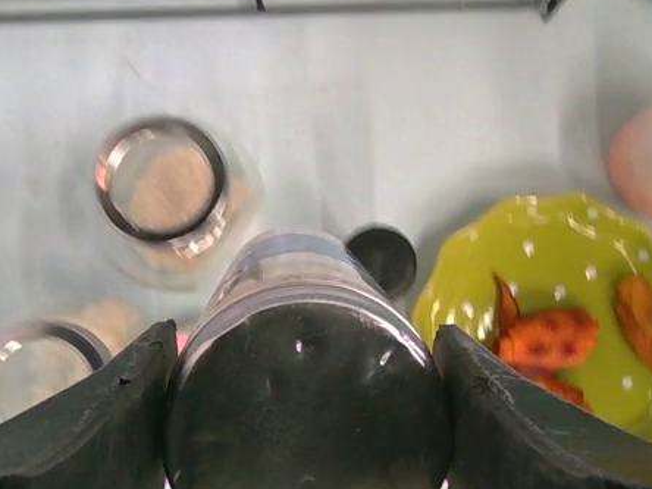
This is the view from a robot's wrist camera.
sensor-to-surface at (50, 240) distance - 0.41 metres
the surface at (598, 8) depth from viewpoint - 0.47 metres
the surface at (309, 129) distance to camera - 0.44 metres
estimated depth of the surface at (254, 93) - 0.44 metres
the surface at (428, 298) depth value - 0.41 metres
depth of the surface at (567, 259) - 0.43 metres
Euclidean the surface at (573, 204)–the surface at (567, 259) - 0.04 metres
